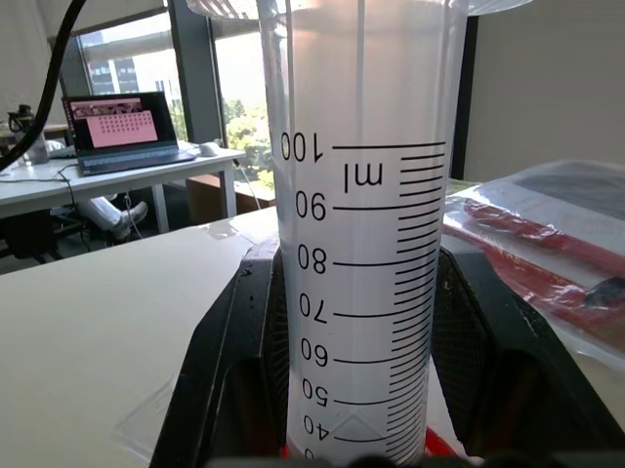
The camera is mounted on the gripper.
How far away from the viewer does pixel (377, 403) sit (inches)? 3.0 in
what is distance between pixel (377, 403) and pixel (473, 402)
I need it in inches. 0.8 in
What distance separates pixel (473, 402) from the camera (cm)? 6.4 cm
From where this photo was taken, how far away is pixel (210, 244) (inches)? 19.5 in
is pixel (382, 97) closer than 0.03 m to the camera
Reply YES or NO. NO
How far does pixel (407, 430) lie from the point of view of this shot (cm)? 8.1 cm
